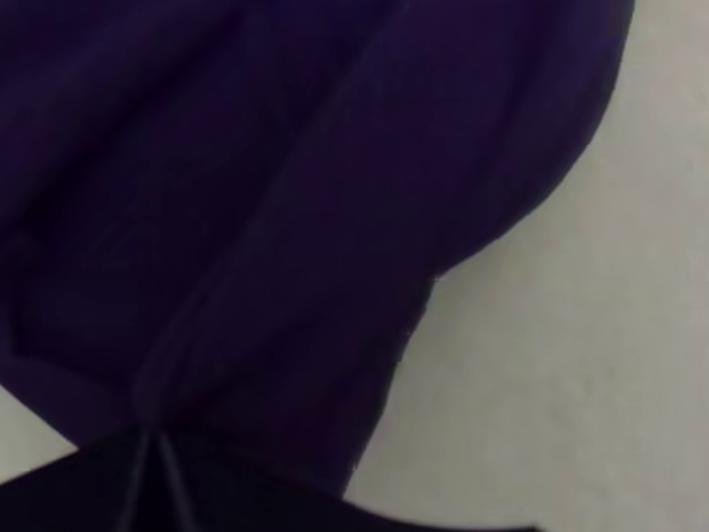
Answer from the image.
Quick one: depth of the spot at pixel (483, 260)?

approx. 23.5 centimeters

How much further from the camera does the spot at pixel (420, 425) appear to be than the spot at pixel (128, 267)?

approx. 2.9 centimeters

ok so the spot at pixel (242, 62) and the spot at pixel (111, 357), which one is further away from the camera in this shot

the spot at pixel (242, 62)

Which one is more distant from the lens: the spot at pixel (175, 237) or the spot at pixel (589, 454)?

the spot at pixel (589, 454)

